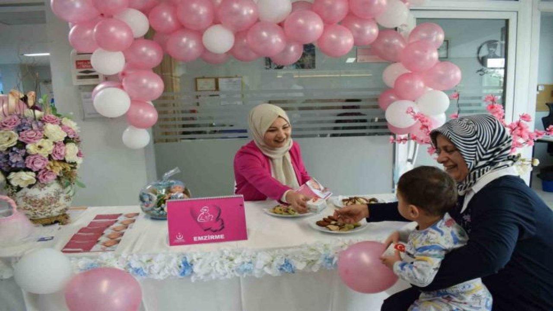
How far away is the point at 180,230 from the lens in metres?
1.52

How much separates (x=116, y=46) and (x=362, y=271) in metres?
2.03

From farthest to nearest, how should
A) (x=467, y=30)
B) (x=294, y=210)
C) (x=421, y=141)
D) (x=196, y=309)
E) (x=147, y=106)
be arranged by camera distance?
(x=467, y=30)
(x=147, y=106)
(x=421, y=141)
(x=294, y=210)
(x=196, y=309)

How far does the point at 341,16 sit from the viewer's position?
8.99 ft

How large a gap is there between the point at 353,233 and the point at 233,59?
2444 millimetres

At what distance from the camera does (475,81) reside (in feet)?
12.5

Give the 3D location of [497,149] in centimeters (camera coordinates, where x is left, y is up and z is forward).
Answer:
(-71, 2, 127)

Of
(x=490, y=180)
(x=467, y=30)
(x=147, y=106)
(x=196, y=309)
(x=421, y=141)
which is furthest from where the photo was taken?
(x=467, y=30)

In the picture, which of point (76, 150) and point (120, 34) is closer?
point (76, 150)

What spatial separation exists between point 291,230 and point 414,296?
0.53 meters

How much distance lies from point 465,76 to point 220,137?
243 centimetres

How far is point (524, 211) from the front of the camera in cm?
117

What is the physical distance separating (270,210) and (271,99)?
1.92 meters

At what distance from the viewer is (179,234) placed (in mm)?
1522

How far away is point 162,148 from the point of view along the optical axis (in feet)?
12.1

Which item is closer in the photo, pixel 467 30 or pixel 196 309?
pixel 196 309

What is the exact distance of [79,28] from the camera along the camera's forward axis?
257cm

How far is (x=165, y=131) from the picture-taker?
3645 mm

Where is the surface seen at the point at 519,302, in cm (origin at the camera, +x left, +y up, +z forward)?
(-77, -47, 125)

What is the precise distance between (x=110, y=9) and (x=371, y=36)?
179 cm

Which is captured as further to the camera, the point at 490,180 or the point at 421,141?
the point at 421,141

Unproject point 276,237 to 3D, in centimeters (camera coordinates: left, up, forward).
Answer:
(0, -33, 159)

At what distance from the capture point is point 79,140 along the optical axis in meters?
1.80
